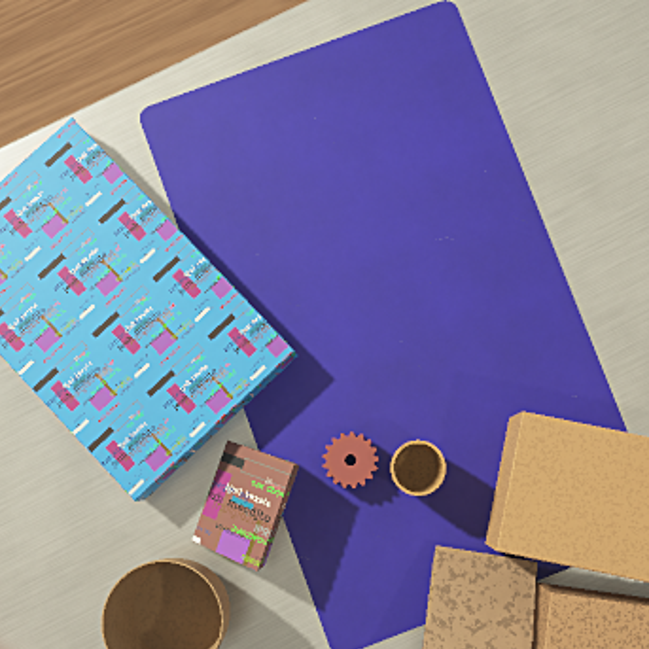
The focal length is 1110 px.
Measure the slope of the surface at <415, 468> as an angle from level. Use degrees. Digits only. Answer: 0
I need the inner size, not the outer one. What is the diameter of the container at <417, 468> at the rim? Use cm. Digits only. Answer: 3.3
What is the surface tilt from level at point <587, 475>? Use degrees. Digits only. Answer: 0
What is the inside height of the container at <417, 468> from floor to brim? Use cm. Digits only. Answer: 4.4
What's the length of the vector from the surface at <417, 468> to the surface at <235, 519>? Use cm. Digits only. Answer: 13.3
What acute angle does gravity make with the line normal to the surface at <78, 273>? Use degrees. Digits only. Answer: 0
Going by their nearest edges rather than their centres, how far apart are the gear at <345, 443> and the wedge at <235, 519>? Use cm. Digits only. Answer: 1.8
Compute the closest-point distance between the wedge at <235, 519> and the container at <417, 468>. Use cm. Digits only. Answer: 6.6
